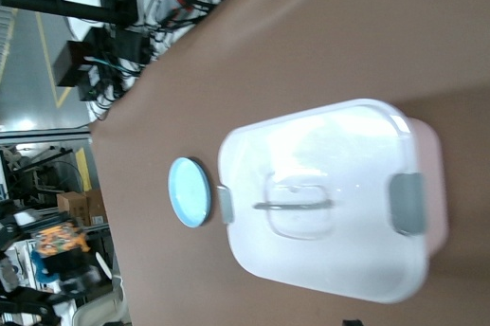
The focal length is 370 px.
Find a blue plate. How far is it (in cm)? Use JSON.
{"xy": [187, 179], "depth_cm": 96.0}
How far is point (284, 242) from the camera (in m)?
0.525
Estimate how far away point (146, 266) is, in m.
1.283
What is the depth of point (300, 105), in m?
0.661
